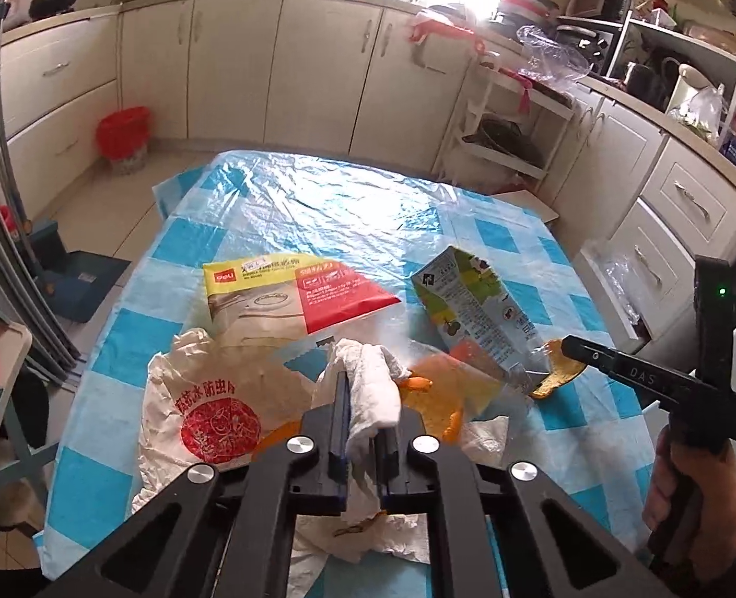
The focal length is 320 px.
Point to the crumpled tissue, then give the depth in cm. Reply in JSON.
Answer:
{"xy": [376, 379], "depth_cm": 10.6}

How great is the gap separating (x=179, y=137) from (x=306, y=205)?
129.0cm

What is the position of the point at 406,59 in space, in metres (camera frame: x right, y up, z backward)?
(0.154, 0.904, -0.967)

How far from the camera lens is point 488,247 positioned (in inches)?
14.29

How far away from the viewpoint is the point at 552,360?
238mm

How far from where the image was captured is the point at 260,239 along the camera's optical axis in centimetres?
28.1

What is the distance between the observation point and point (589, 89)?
761 mm

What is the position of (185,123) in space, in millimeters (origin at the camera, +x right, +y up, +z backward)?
(-794, 778, -1096)

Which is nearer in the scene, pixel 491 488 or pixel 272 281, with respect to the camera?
pixel 491 488

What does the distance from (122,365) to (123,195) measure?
3.824ft

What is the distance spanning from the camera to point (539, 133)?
1.076m

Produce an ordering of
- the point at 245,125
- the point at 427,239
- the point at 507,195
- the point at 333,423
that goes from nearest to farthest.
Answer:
the point at 333,423, the point at 427,239, the point at 507,195, the point at 245,125

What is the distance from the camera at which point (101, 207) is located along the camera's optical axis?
85.2cm

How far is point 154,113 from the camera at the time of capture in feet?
3.349

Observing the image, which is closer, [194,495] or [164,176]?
[194,495]

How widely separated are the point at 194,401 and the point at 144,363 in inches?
2.09

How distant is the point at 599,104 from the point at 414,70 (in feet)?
2.300

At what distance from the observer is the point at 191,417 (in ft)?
0.499
